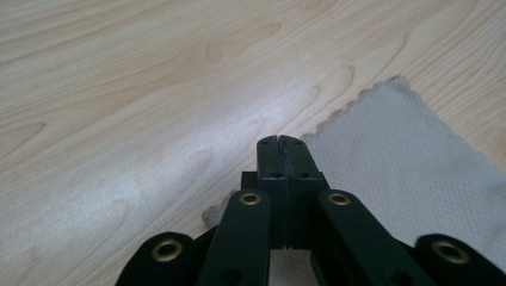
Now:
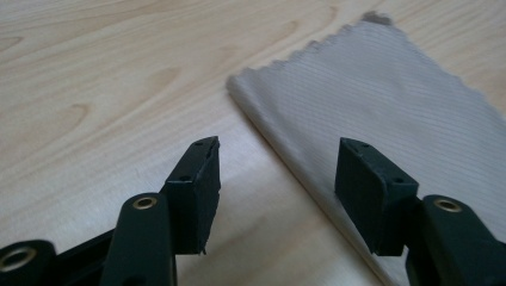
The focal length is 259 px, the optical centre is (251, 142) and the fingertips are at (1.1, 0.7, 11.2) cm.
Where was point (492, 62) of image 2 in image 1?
[494, 120]
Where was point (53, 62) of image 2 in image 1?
[83, 151]
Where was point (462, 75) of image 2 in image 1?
[469, 137]
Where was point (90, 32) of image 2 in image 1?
[115, 111]
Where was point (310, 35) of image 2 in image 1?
[332, 101]
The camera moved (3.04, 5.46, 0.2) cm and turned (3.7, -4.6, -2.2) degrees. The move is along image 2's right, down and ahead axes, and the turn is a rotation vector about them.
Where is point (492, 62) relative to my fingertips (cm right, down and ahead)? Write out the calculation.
Match in image 1: (494, 120)
Lens distortion: small
With the camera's turn undone = (494, 120) rotated by (-3.7, 4.6, 2.2) degrees = (536, 146)
Shift in y = 146 − 62 = 84 px
Pixels from centre = 146 − 142 = 4 px
Depth = (focal length × move down − pixels from centre × move ahead) / shift = (259 × 5.46 − 4 × 0.2) / 84 = (1414.14 − 0.8) / 84 = 1413.34 / 84 = 16.8 cm
Right of the camera = (x − centre x) × depth / focal length = (492 − 251) × 16.8 / 259 = 15.6 cm
Down from the camera = (y − centre y) × depth / focal length = (62 − 142) × 16.8 / 259 = -5.2 cm
Offset = (right, down, depth) − fingertips = (15.6, -5.2, 16.8) − (1.1, 0.7, 11.2) = (14.5, -5.9, 5.6) cm
Between the fingers? no
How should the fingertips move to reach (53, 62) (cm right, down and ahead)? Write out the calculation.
Match in image 1: (83, 151)
Lens distortion: small
With the camera's turn undone = (83, 151) rotated by (-3.7, 4.6, 2.2) degrees = (110, 161)
Shift in y = 161 − 62 = 99 px
Pixels from centre = 161 − 142 = 19 px
Depth = (focal length × move down − pixels from centre × move ahead) / shift = (259 × 5.46 − 19 × 0.2) / 99 = (1414.14 − 3.8) / 99 = 1410.34 / 99 = 14.2 cm
Right of the camera ≈ -11.0 cm
Down from the camera ≈ -4.5 cm
Offset = (right, down, depth) − fingertips = (-11.0, -4.5, 14.2) − (1.1, 0.7, 11.2) = (-12.1, -5.2, 3.0) cm
Between the fingers? no
